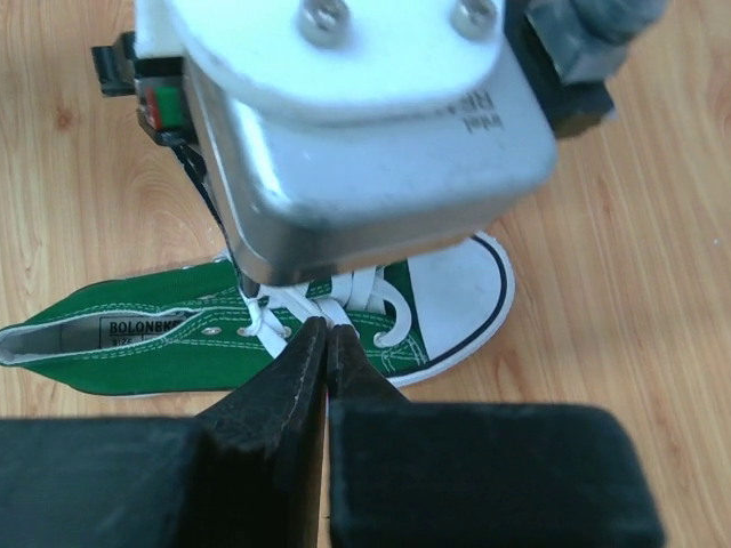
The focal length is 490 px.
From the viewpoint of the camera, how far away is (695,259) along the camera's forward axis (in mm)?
300

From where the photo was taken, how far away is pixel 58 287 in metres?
0.30

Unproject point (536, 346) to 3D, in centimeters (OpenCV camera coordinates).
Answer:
(10.1, 4.3, 29.4)

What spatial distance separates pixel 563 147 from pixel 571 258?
70 millimetres

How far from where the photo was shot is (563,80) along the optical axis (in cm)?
6.6

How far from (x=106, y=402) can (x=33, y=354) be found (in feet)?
0.25

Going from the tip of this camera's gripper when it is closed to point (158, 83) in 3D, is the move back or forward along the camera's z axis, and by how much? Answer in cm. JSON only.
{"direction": "back", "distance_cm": 5.0}

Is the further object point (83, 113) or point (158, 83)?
point (83, 113)

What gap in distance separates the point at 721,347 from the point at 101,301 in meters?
0.35

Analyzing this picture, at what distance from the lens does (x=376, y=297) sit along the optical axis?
9.89 inches

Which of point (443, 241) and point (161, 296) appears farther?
point (161, 296)

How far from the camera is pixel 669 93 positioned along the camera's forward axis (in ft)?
1.03

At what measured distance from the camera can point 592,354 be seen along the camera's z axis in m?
0.29

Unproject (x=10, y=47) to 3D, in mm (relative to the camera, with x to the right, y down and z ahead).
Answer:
(-240, -153, 319)

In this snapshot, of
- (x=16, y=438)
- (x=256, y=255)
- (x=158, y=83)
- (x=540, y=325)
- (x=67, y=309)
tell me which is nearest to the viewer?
(x=16, y=438)

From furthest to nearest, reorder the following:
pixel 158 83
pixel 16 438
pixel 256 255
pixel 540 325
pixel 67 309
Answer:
pixel 540 325 > pixel 67 309 > pixel 158 83 > pixel 256 255 > pixel 16 438

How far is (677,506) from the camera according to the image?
282 mm

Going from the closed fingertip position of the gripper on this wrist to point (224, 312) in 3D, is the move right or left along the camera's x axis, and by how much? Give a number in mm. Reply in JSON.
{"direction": "left", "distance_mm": 57}

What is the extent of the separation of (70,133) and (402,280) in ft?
0.79

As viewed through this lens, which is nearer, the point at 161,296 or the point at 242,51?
the point at 242,51

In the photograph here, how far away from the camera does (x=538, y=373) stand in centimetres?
29.1

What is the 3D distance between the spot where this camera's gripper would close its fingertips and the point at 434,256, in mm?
120

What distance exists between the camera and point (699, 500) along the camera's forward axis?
282mm

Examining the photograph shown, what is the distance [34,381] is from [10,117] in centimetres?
17.5

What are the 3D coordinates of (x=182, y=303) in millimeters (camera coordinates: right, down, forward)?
(-90, 14, 237)

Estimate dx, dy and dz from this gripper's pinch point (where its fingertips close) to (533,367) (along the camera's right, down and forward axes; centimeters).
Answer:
(11.0, 3.8, 14.3)

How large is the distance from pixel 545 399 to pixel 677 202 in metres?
0.15
